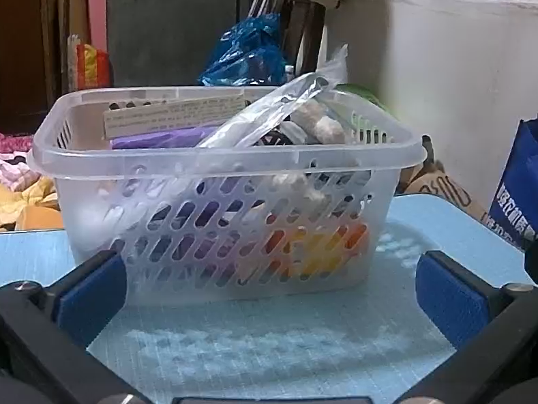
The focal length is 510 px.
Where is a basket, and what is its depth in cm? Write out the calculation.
Pixel: (253, 222)
Endpoints: (58, 195), (392, 195)
Size in pixels = 392 - 58 = 334 px
Actual size ≈ 24.2 cm
Distance = focal length × actual size / size in pixels = 510 × 24.2 / 334 = 37.0 cm
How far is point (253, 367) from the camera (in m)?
0.310
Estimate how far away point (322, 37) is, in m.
1.834
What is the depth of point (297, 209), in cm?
36.0
